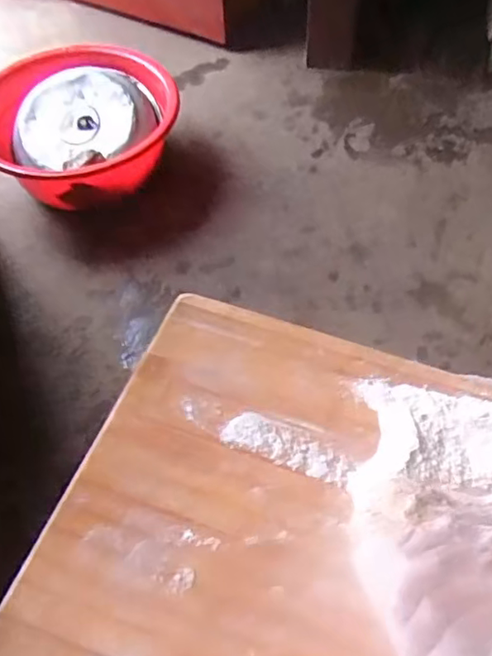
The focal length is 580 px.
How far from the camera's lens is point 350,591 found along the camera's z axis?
429 millimetres

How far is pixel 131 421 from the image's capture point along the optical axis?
51.4cm

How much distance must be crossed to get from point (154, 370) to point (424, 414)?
25.2 cm

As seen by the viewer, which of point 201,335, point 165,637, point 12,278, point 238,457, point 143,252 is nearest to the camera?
point 165,637

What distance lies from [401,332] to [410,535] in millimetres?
873

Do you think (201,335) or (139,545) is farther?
(201,335)

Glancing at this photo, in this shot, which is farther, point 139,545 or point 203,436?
point 203,436

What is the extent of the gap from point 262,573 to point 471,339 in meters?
0.920

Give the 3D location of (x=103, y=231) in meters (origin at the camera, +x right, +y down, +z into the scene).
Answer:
(-0.352, -0.238, 1.473)

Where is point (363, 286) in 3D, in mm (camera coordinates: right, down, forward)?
(263, -92, 1294)

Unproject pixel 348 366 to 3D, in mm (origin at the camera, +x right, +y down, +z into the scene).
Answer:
(98, 37, 545)

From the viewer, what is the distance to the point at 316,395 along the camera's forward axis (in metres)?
0.531

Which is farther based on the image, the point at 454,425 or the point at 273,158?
the point at 273,158

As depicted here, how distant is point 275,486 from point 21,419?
85.0cm

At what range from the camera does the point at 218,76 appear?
5.987 ft

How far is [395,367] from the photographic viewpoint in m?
0.544

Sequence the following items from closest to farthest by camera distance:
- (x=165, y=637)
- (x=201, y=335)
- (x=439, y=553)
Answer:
1. (x=439, y=553)
2. (x=165, y=637)
3. (x=201, y=335)

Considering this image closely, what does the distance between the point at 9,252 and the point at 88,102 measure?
39.3 cm

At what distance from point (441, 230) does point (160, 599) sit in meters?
1.209

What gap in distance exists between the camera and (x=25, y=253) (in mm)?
1346

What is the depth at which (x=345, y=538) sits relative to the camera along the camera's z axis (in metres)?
0.448

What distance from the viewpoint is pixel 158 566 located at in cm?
44.0

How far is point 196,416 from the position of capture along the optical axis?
0.518 m
